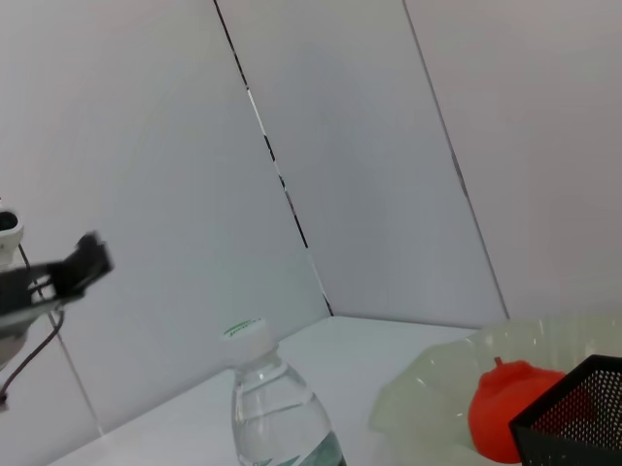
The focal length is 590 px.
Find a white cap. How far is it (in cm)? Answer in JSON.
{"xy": [249, 339], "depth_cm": 33.2}
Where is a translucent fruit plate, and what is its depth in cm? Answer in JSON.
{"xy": [420, 413], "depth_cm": 49.6}
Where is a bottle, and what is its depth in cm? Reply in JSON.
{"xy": [282, 424], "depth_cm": 33.6}
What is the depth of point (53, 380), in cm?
84.0
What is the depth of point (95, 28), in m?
0.874
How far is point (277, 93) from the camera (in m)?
0.916
